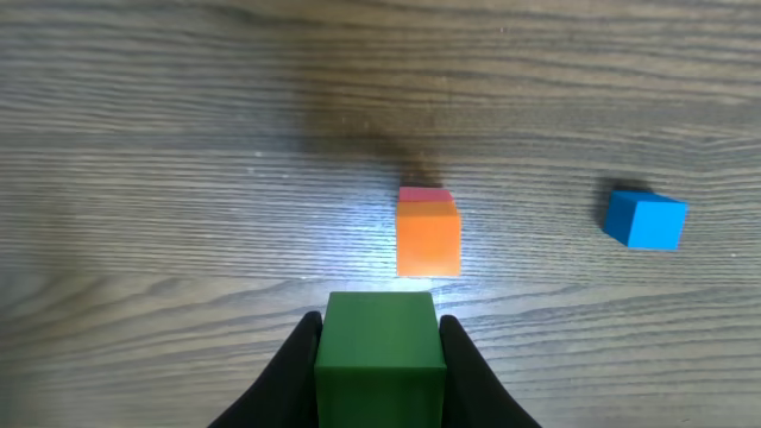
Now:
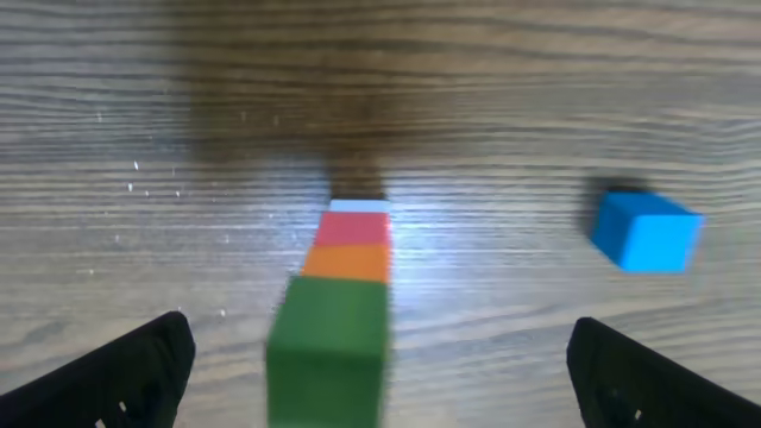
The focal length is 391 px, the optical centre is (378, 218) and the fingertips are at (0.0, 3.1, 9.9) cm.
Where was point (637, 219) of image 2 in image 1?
[638, 203]
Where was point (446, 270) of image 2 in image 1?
[485, 250]
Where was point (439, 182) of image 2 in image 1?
[482, 176]
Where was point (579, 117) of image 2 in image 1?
[591, 130]
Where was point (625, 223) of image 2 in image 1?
[629, 209]
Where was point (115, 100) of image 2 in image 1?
[254, 106]
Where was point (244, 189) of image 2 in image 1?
[335, 175]
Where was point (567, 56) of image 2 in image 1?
[580, 85]
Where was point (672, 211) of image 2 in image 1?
[665, 200]
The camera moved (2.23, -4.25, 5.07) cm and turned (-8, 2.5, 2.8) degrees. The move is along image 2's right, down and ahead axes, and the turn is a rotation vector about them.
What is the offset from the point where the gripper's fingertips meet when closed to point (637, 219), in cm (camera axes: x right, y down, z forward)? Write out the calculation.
Match in image 1: (638, 203)
Lens distortion: small
With the camera's turn undone = (638, 203) rotated by (8, -2.5, -2.8) degrees = (616, 137)
Disparity in y = 137 − 219 = -82 px
Pixels from centre = 137 − 218 = -81 px
Depth = (focal length × move down − pixels from centre × move ahead) ÷ disparity = (391 × (-4.25) − (-81) × 5.07) ÷ (-82) = (-1661.75 − (-410.67)) ÷ (-82) = -1251.08 ÷ (-82) = 15.3 cm
Right of the camera = (x − centre x) × depth ÷ focal length = (637 − 378) × 15.3 ÷ 391 = 10.1 cm
Down from the camera = (y − centre y) × depth ÷ focal length = (219 − 218) × 15.3 ÷ 391 = 0.0 cm
Offset = (right, down, depth) − fingertips = (10.1, 0.0, 15.3) − (0.0, 3.1, 9.9) = (10.1, -3.1, 5.4) cm
If I closed now, would that point be between the fingertips? no
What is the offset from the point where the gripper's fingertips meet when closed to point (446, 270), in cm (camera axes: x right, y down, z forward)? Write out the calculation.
Match in image 1: (485, 250)
Lens distortion: small
With the camera's turn undone = (485, 250) rotated by (8, -2.5, -2.8) degrees = (467, 190)
Disparity in y = 190 − 270 = -80 px
Pixels from centre = 190 − 218 = -28 px
Depth = (focal length × move down − pixels from centre × move ahead) ÷ disparity = (391 × (-4.25) − (-28) × 5.07) ÷ (-80) = (-1661.75 − (-141.96)) ÷ (-80) = -1519.79 ÷ (-80) = 19.0 cm
Right of the camera = (x − centre x) × depth ÷ focal length = (446 − 378) × 19.0 ÷ 391 = 3.3 cm
Down from the camera = (y − centre y) × depth ÷ focal length = (270 − 218) × 19.0 ÷ 391 = 2.5 cm
Offset = (right, down, depth) − fingertips = (3.3, 2.5, 19.0) − (0.0, 3.1, 9.9) = (3.3, -0.6, 9.1) cm
If I closed now, would that point be between the fingertips? no
